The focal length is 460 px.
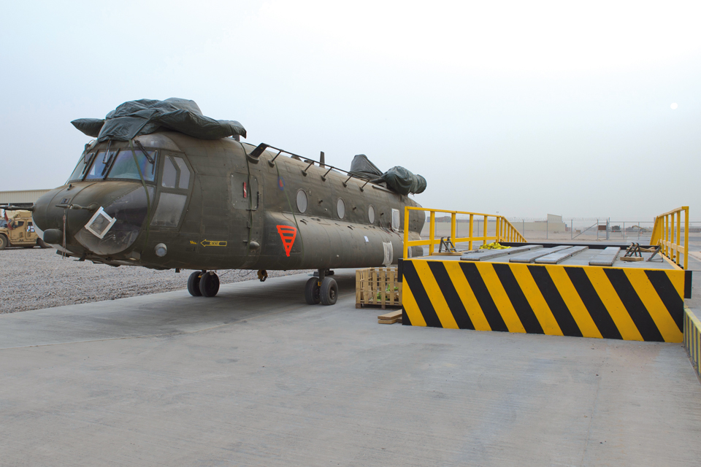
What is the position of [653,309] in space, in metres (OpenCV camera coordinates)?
(4.12, 1.03, 6.33)

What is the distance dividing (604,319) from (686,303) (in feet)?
3.64

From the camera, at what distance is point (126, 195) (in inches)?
290

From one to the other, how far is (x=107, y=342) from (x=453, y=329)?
16.8 feet

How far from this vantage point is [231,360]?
18.9 feet

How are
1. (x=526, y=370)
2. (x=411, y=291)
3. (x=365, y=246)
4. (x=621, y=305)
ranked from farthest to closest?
(x=365, y=246) → (x=411, y=291) → (x=621, y=305) → (x=526, y=370)

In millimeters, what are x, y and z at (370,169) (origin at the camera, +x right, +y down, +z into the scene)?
(680, -2164, 15742)

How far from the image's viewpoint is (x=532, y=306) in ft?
22.6

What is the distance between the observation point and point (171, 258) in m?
7.95

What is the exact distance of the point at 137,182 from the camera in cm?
758

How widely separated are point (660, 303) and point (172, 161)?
305 inches

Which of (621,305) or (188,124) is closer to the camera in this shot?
(621,305)

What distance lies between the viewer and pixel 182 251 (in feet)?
26.3

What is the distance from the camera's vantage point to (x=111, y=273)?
1642cm

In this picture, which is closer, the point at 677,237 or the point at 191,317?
the point at 677,237

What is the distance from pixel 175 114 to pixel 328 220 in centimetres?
475

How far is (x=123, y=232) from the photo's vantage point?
23.9 ft

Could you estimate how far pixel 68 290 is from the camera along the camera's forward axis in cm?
1213

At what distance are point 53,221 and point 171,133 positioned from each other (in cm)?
239

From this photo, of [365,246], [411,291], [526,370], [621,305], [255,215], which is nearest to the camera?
[526,370]

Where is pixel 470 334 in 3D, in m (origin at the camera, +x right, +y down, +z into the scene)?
(1.78, 1.50, 6.89)

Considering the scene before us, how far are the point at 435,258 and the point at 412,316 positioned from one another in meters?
1.12

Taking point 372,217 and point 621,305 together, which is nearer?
point 621,305
